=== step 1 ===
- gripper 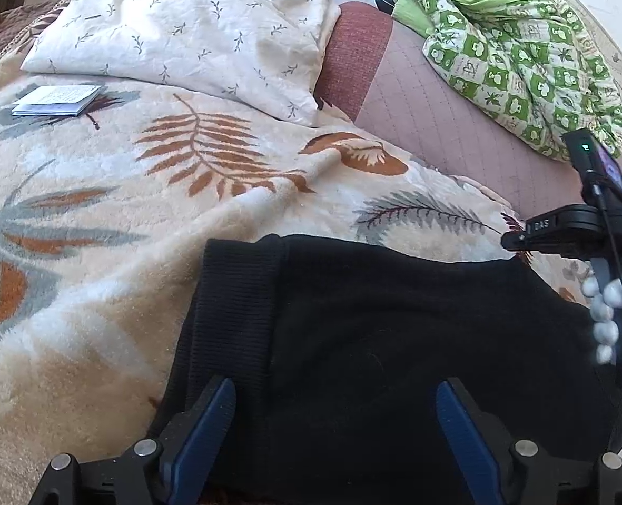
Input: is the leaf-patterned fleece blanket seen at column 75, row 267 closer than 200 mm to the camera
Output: Yes.
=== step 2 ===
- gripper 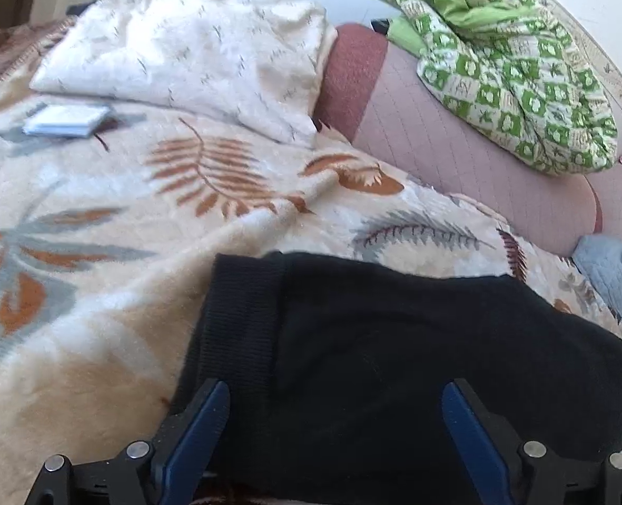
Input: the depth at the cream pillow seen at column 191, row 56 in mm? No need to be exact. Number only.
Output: 310
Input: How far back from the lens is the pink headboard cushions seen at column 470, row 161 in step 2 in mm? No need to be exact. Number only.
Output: 501
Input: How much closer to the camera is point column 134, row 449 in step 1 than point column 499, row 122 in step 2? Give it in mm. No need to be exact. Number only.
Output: 371
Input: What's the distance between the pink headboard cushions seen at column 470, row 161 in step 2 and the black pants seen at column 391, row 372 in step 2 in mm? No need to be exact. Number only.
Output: 478
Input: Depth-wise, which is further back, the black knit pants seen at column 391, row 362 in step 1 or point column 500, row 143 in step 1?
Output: point column 500, row 143 in step 1
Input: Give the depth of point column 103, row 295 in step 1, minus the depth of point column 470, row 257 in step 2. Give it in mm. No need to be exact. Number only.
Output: -238
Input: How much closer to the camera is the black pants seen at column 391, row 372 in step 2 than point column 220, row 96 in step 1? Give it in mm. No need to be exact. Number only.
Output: 170
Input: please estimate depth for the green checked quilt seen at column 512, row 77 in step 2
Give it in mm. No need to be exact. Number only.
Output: 401
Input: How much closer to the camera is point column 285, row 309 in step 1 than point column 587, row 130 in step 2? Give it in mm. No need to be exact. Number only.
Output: 237
